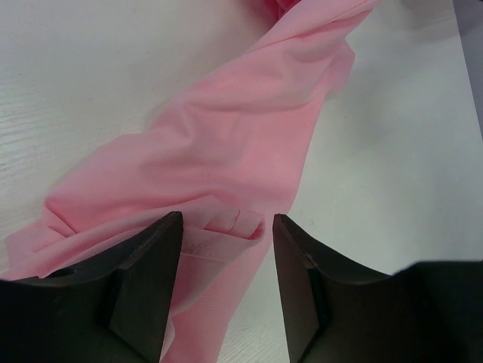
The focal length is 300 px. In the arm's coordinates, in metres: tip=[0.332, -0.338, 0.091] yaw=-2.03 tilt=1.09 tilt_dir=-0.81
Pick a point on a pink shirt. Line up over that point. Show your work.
Pink shirt: pixel (226, 151)
Going straight down, the gripper lands at: (201, 219)
Offset right in the picture ~ 0.024 m
Offset up in the picture ~ 0.046 m
Picture right, in the arm's axes = (cos(yaw), sin(yaw)) = (cos(-2.03), sin(-2.03)) = (-0.443, -0.896)
Picture up, in the arm's axes = (-sin(yaw), cos(yaw)) = (0.896, -0.443)
Move = offset right * picture right + offset up * picture up = 0.024 * (-0.443, -0.896) + 0.046 * (0.896, -0.443) = (0.031, -0.042) m
New position = tip + move = (0.332, -0.338) + (0.031, -0.042) = (0.363, -0.380) m
Distance to move = sqrt(0.031**2 + (-0.042)**2) = 0.052 m
Lined up before moving (within 0.02 m)? 0.052 >= 0.02, so no
